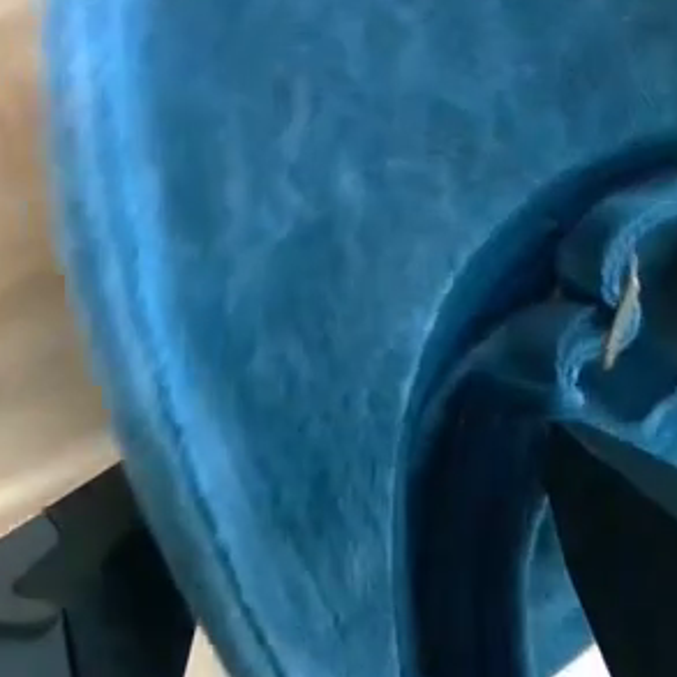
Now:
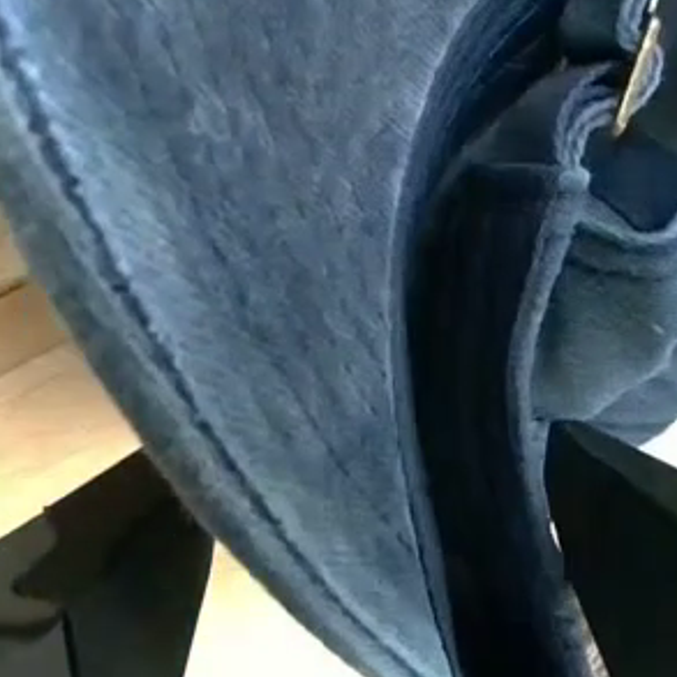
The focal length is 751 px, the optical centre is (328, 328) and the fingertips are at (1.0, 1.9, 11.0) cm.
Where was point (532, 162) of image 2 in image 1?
[535, 382]
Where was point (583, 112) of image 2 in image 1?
[577, 345]
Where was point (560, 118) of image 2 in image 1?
[559, 348]
